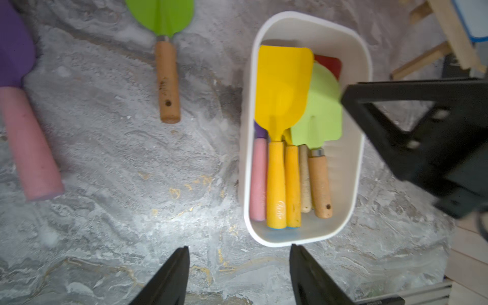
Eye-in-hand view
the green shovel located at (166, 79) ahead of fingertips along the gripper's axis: 0.131 metres.
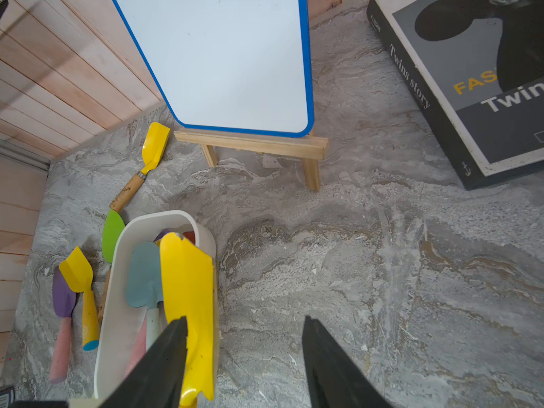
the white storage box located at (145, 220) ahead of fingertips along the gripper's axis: 0.242 metres.
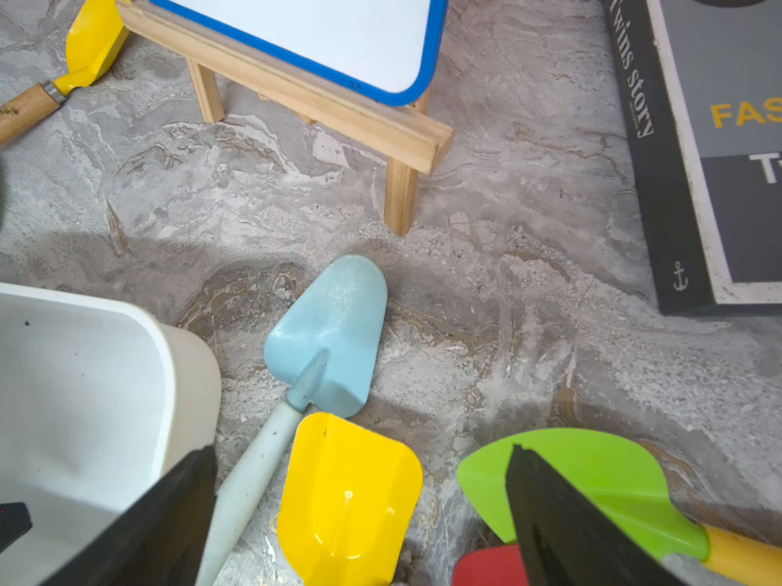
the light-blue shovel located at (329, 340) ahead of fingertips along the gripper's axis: 0.120 metres.
